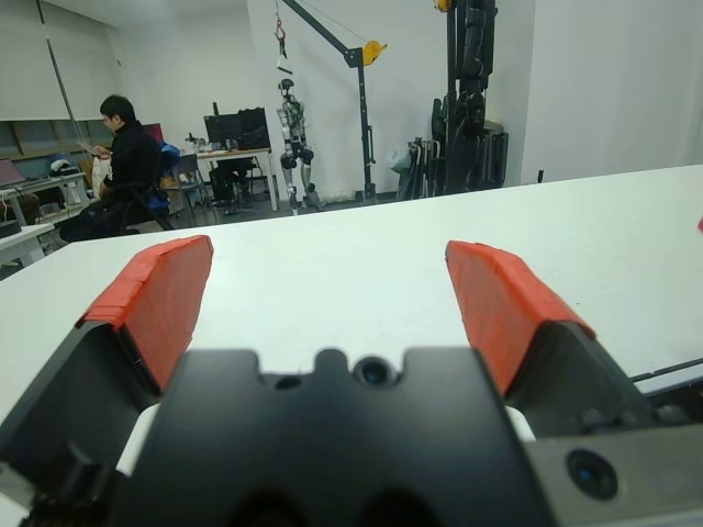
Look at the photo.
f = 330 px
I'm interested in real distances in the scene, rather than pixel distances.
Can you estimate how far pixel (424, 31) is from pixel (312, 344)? 3.65 meters
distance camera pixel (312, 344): 0.26 meters
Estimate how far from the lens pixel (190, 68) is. 3.86 meters
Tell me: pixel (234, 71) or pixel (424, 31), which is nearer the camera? Pixel (424, 31)
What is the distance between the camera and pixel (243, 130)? 3.36 meters
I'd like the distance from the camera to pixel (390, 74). 3.14 meters
